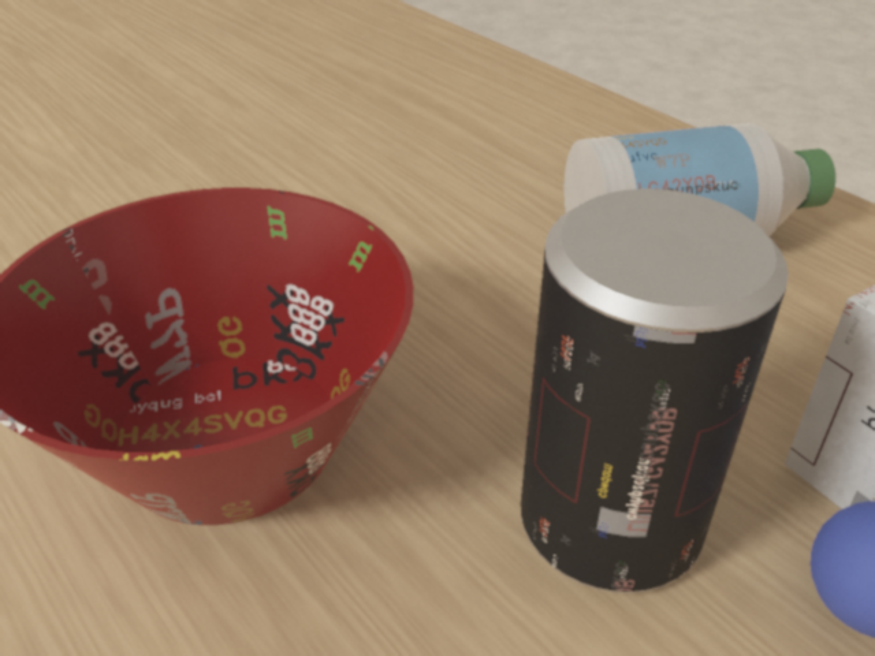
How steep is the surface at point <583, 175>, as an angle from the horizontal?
90 degrees

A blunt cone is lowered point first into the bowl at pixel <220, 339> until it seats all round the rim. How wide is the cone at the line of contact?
5.7 inches

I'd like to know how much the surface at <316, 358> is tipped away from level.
65 degrees

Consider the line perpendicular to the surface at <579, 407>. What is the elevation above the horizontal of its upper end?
0 degrees

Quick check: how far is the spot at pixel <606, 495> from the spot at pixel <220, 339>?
7.4 inches

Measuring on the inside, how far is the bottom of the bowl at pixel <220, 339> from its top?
2.6 inches

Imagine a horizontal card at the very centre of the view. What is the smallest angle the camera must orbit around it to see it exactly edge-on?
39 degrees

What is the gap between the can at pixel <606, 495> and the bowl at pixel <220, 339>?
1.7 inches

